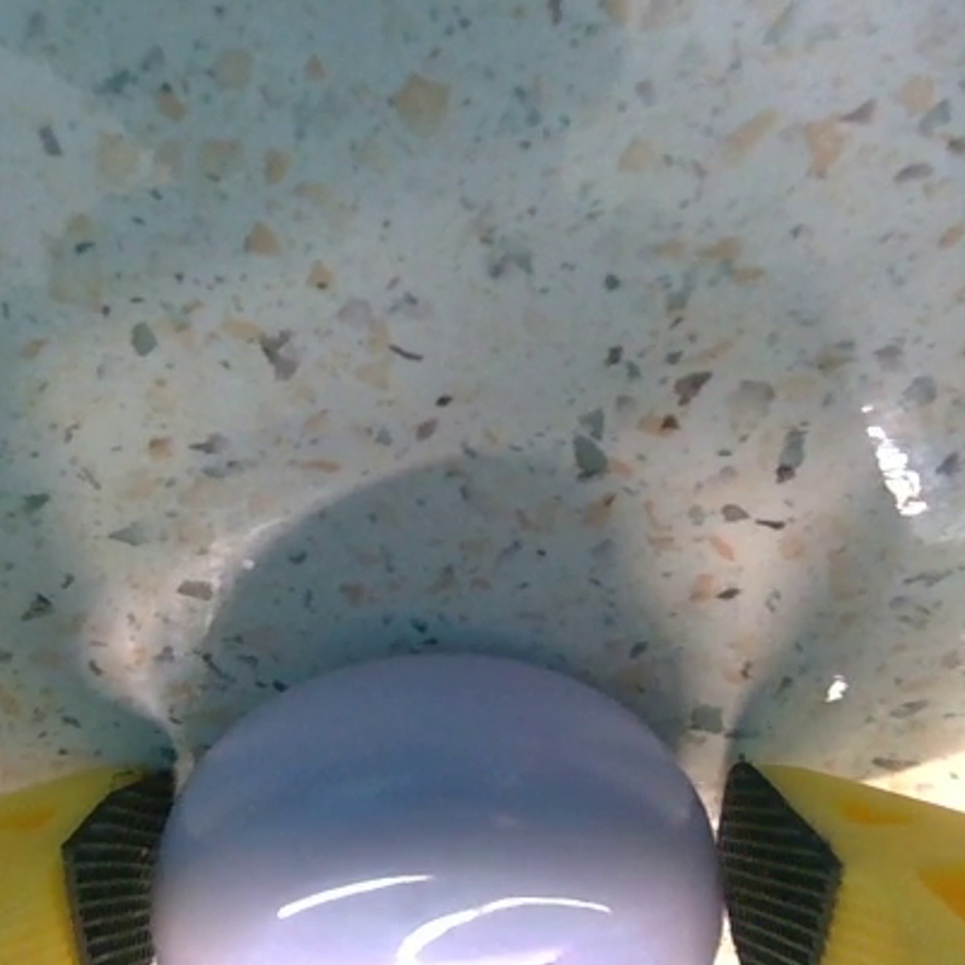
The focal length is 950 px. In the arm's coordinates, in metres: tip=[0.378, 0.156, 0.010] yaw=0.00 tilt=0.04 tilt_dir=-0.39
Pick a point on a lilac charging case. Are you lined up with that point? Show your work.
Lilac charging case: at (437, 838)
Going straight down, the gripper lands at: (442, 814)
Offset right in the image ≈ -0.001 m
Offset up in the image ≈ 0.015 m (measured parallel to the ground, though from here the point appears below the landing spot)
Image right, in the arm's axes = (cos(yaw), sin(yaw)) = (cos(0.00), sin(0.00)) = (1.000, 0.000)
Image up, in the arm's axes = (-sin(yaw), cos(yaw)) = (0.000, 1.000)
Move = offset right × image right + offset up × image up = -0.001 × (1.000, 0.000) + 0.015 × (0.000, 1.000) = (-0.001, 0.015) m
New position = tip + move = (0.378, 0.156) + (-0.001, 0.015) = (0.377, 0.171) m
Length of the move = √((-0.001)² + 0.015²) = 0.015 m
Lined up (within 0.02 m)? 0.015 < 0.02, so yes
